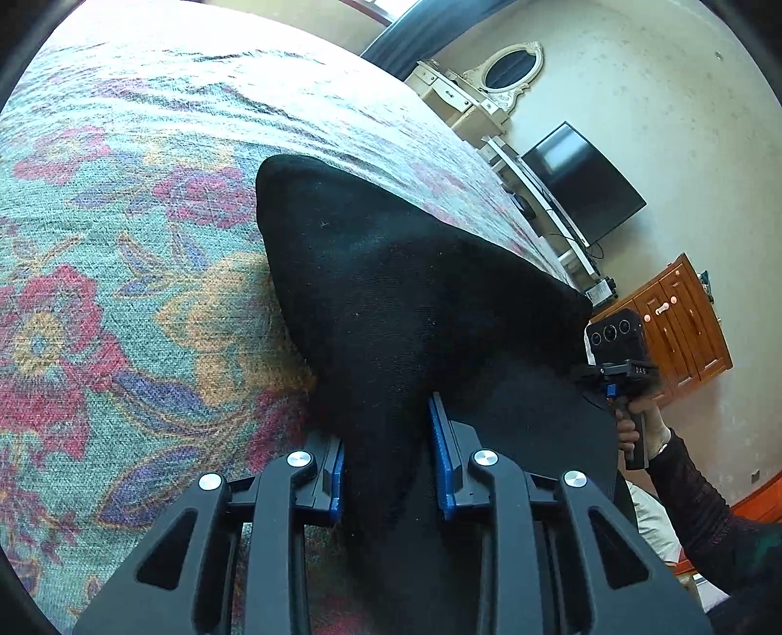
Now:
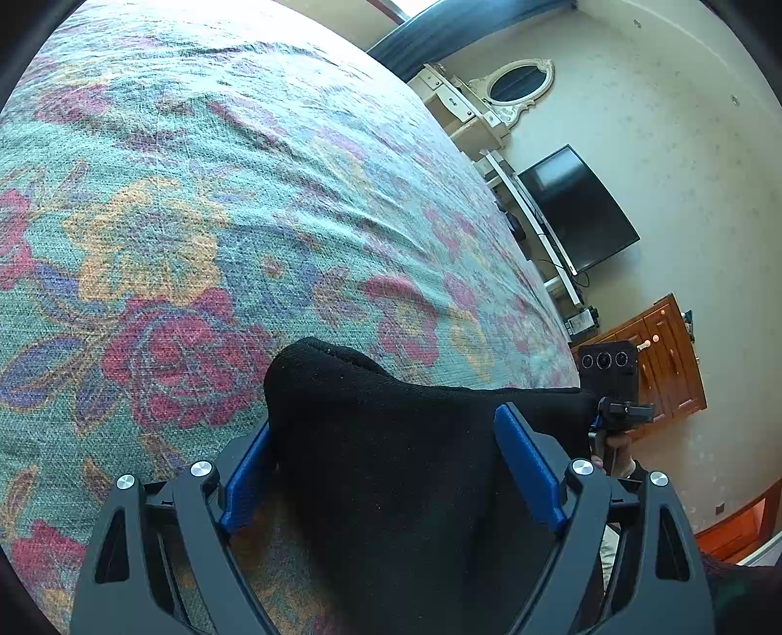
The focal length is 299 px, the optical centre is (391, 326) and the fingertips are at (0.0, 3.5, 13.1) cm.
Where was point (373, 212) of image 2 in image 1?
[355, 153]
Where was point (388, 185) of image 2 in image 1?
[372, 142]
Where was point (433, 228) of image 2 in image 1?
[416, 174]
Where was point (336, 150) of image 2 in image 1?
[325, 118]
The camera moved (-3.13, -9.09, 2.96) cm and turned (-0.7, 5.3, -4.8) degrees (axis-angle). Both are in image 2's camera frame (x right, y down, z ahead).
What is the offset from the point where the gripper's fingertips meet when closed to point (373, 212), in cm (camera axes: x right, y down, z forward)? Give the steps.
In image 1: (355, 153)
Lens distortion: too large to triangulate
Estimated depth ≈ 23.7 cm
Right of the camera ≈ -1.5 cm
Down from the camera ≈ -9.5 cm
From the fingertips = (right, down, depth) − fingertips = (-1.5, -9.5, 23.7) − (0.0, 3.5, 13.1) = (-1.5, -13.0, 10.6) cm
Would closing now pinch that exact spot? no
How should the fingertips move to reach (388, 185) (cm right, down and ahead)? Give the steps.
In image 1: (372, 142)
Lens distortion: too large to triangulate
Estimated depth ≈ 29.1 cm
Right of the camera ≈ -0.2 cm
Down from the camera ≈ -14.8 cm
From the fingertips = (right, down, depth) − fingertips = (-0.2, -14.8, 29.1) − (0.0, 3.5, 13.1) = (-0.2, -18.3, 16.0) cm
Would closing now pinch that exact spot? no
